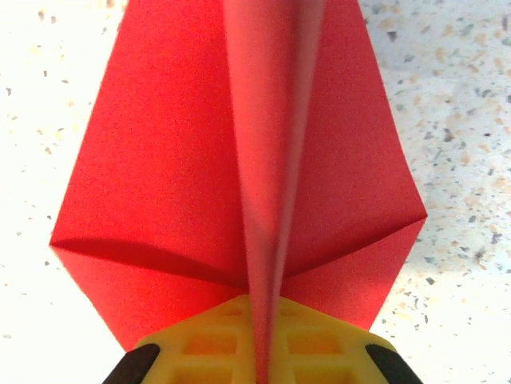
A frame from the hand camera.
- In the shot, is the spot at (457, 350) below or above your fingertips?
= below
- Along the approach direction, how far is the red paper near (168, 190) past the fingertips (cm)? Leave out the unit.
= 0.9
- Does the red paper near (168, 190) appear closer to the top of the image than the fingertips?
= yes
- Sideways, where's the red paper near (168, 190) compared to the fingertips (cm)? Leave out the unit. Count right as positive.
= -2.5
